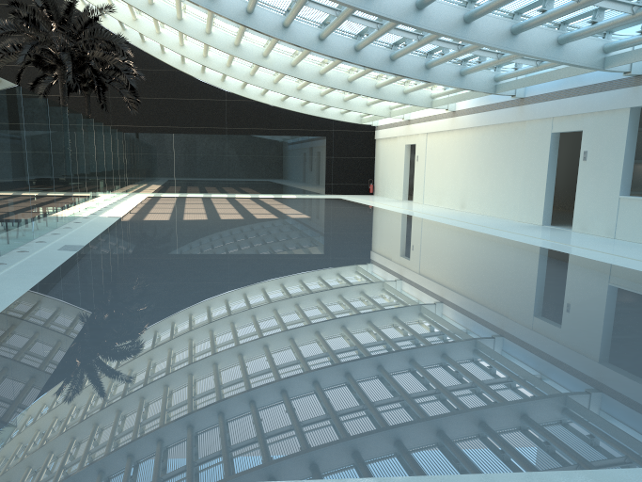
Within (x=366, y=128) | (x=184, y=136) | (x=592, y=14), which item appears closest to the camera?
(x=592, y=14)

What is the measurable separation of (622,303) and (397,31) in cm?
1171

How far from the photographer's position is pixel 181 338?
715cm

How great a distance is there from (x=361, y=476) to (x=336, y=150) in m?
38.2

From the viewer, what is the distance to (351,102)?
35.0 m

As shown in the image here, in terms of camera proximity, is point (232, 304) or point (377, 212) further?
point (377, 212)

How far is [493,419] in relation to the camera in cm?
492

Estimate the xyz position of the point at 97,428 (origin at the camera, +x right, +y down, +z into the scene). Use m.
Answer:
(-1.29, 1.06, 4.59)

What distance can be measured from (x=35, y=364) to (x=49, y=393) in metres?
0.85

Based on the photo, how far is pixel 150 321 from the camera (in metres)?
7.92

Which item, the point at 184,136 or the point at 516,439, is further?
the point at 184,136

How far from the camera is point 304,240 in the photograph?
16.9 metres

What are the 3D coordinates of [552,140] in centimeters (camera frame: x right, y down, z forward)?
(578, -241, 2164)

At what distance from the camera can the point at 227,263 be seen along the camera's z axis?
1283 cm

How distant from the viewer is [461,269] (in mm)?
12498

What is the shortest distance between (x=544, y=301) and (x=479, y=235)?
30.7ft

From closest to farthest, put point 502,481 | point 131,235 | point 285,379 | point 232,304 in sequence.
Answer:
point 502,481 → point 285,379 → point 232,304 → point 131,235

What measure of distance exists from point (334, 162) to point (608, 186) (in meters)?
24.1

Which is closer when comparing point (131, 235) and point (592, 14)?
point (592, 14)

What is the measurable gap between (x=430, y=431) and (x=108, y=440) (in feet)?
6.00

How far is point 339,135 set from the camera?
4170 cm

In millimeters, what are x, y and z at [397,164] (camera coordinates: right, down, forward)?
(3321, -3222, 37465)

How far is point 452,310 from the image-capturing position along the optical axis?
8874 mm
